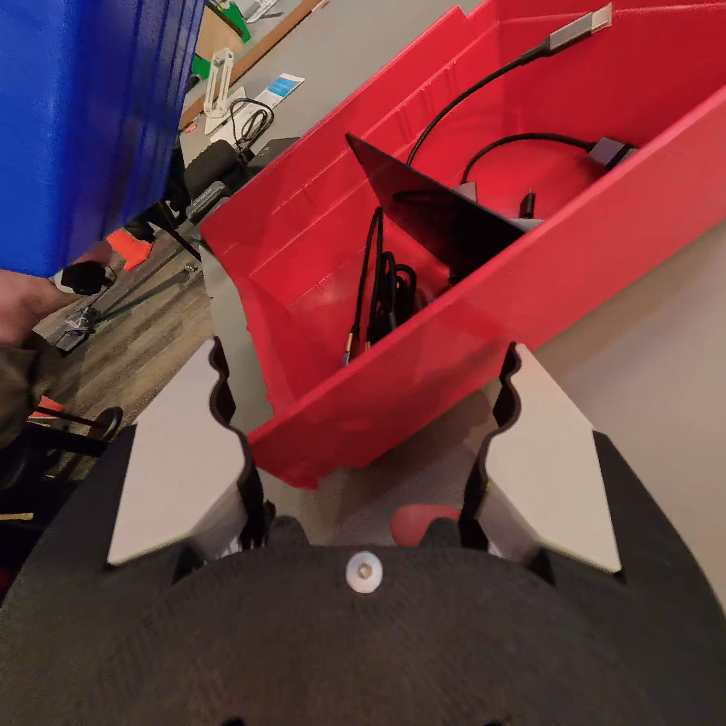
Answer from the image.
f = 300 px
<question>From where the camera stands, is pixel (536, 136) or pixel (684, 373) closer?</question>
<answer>pixel (684, 373)</answer>
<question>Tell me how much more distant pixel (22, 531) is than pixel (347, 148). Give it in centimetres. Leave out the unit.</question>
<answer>10.9</answer>
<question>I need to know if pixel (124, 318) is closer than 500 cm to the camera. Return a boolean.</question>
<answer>true</answer>
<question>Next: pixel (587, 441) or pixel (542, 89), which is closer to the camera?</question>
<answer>pixel (587, 441)</answer>
